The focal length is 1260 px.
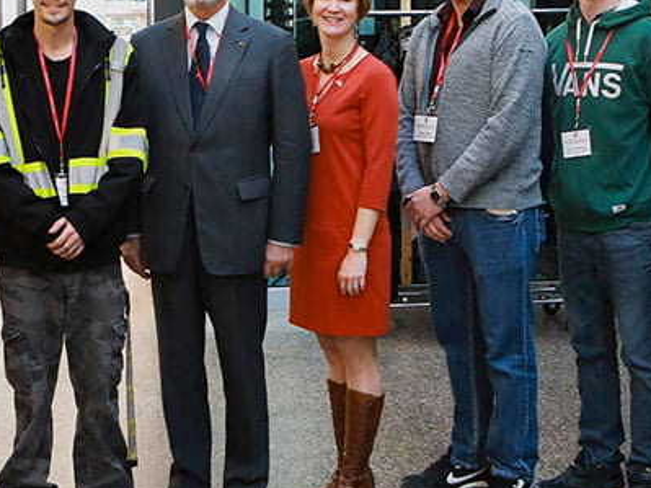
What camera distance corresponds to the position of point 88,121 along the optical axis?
3225 mm

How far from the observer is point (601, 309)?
12.4 ft

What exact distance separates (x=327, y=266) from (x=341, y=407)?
468mm

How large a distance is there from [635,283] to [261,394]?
1.11 meters

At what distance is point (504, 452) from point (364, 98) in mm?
1103

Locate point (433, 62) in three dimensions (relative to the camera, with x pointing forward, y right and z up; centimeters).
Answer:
(380, 32, 55)

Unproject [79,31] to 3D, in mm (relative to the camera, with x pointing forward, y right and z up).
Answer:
(3277, -650, 560)

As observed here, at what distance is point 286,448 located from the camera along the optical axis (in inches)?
173

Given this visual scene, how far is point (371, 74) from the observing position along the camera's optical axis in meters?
3.50

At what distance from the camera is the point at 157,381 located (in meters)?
5.51

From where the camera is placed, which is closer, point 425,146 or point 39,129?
point 39,129

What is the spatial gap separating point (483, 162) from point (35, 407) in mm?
1402

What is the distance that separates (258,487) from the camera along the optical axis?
354cm

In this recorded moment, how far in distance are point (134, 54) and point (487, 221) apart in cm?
111

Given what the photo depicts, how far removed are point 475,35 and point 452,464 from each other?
4.35 ft

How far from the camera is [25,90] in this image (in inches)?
126

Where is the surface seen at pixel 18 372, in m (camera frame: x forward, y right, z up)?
(3.30, -0.81, -0.34)

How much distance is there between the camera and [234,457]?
11.7ft

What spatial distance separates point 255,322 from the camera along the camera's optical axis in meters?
3.55
